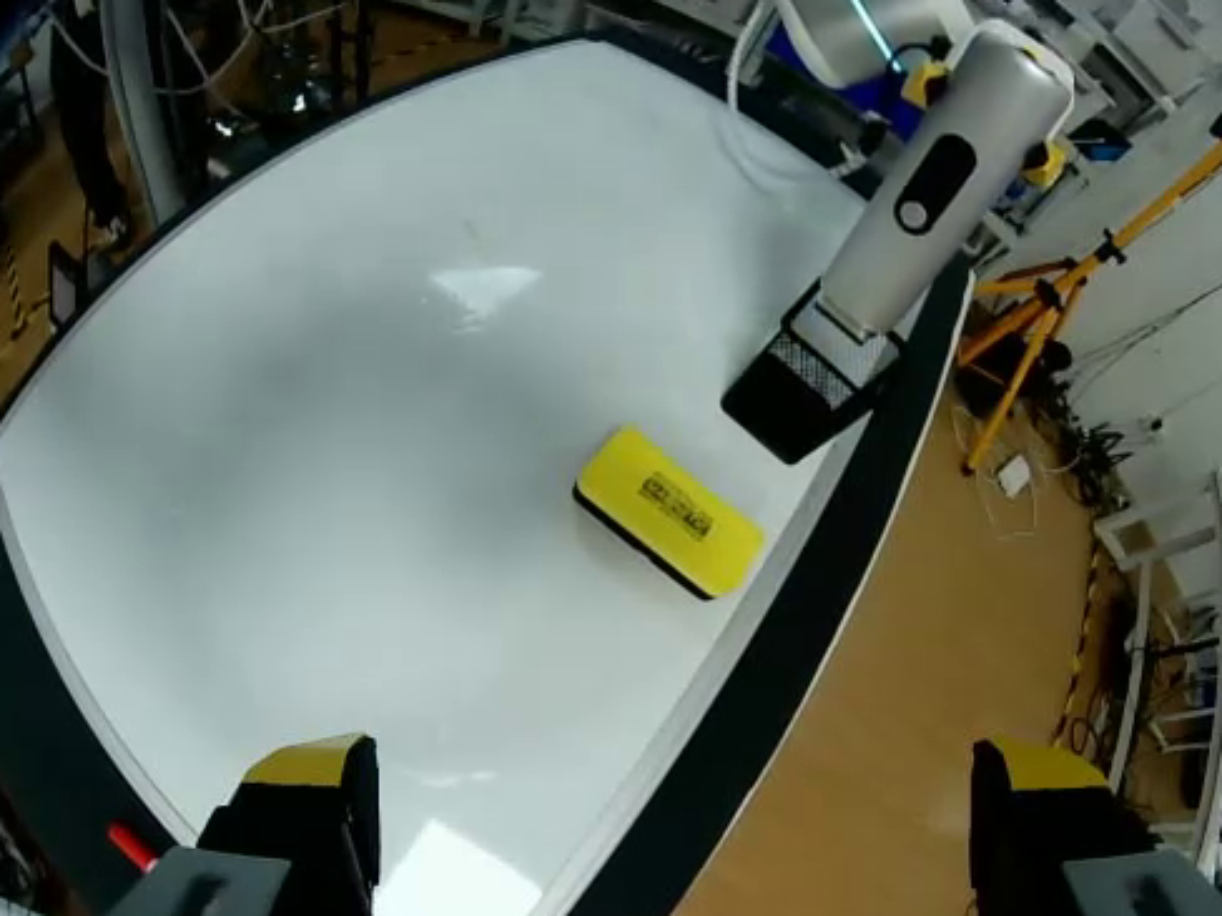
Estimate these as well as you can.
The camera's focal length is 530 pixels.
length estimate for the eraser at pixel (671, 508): 114mm
